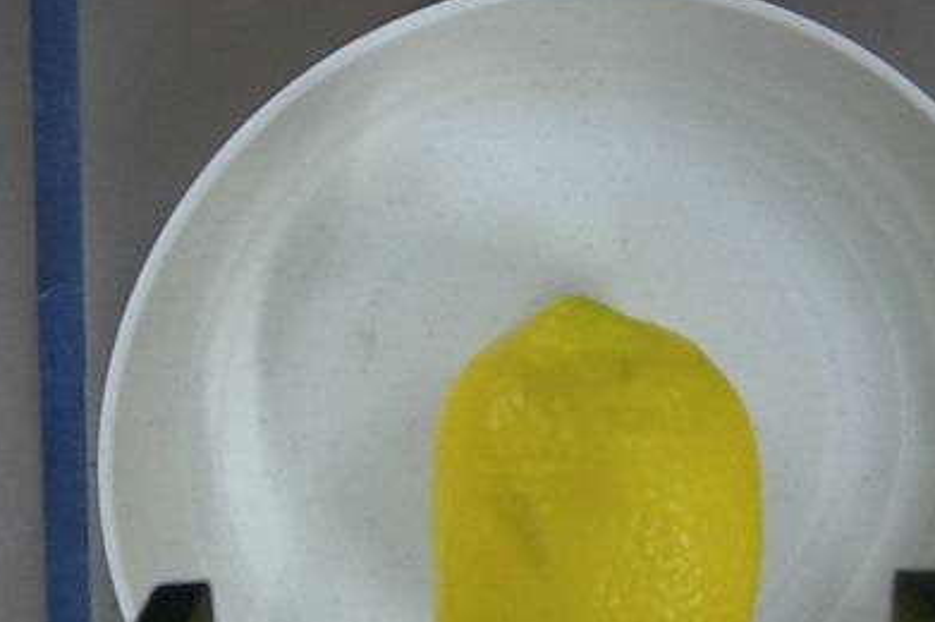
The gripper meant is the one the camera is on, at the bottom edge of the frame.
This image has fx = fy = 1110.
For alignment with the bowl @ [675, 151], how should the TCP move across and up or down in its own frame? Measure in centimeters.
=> It's 3.3 cm right and 5.9 cm up.
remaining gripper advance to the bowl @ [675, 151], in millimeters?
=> 85 mm.
